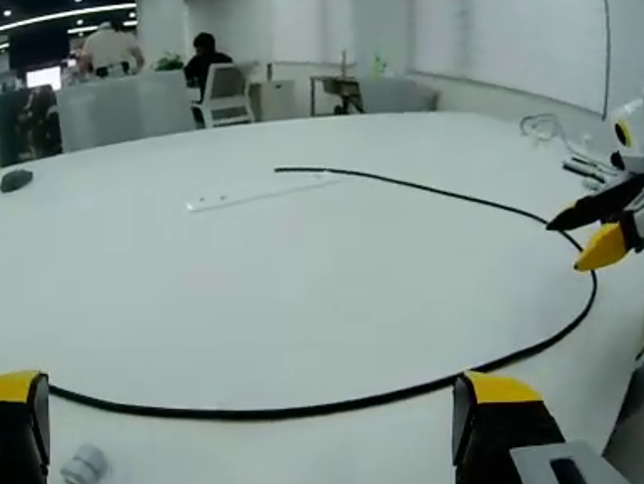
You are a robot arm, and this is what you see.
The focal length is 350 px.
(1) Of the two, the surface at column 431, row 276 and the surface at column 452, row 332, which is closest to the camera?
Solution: The surface at column 452, row 332.
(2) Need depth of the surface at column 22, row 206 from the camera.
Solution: 490 mm.
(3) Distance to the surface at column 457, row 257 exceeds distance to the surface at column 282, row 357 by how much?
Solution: 159 mm.
